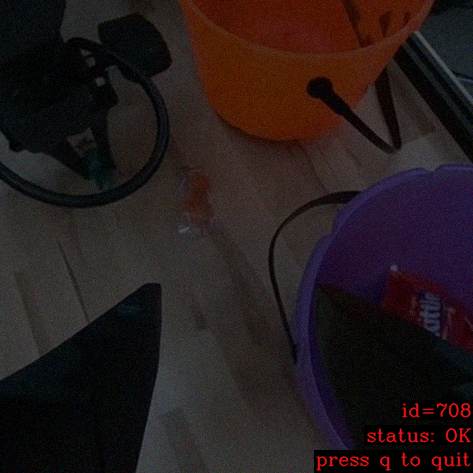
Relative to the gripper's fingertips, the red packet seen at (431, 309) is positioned 147 mm right, 100 mm down and 167 mm forward.
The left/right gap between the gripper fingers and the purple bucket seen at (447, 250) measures 154 mm right.
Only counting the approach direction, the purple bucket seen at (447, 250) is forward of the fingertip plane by 175 mm.
